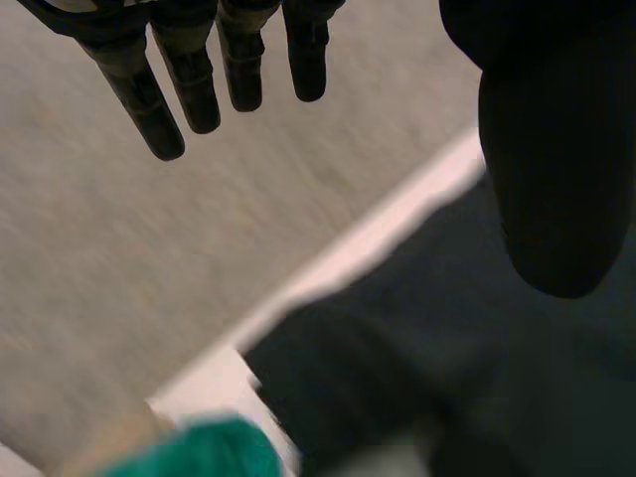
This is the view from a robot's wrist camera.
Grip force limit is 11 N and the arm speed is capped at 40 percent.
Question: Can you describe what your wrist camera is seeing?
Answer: My dark robotic fingers hang over a blurry scene with a dark piece of fabric on a pale surface, a bright green item at the bottom, and a speckled grey-brown floor beyond.

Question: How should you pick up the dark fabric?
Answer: Pinch a loose edge and lift gently.

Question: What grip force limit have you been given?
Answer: My grip force limit is 11 N.

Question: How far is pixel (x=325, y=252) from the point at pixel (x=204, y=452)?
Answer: 441 millimeters.

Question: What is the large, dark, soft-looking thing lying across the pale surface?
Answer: It looks like a piece of dark fabric.

